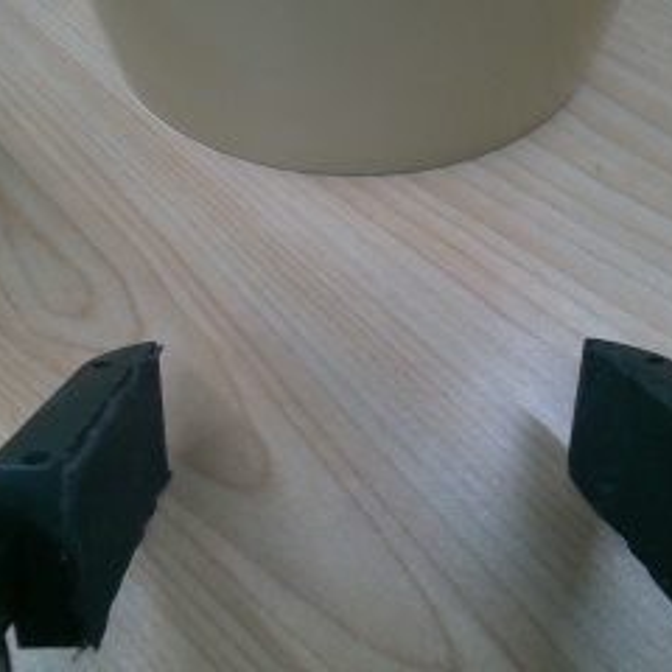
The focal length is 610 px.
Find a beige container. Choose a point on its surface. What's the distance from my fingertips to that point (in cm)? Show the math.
Where the fingertips would meet: at (363, 371), depth ≈ 11.2 cm
Beige container: at (315, 85), depth ≈ 11.9 cm
Ahead = object depth − fingertip depth = 11.9 − 11.2 = 0.7 cm
Right of the fingertips ≈ -0.9 cm
Down from the fingertips ≈ -5.6 cm
Total distance = √(ahead² + right² + down²) = √(0.7² + (-0.9)² + (-5.6)²) = 5.7 cm
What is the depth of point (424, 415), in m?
0.109
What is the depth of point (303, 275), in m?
0.124
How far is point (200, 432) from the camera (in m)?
0.107
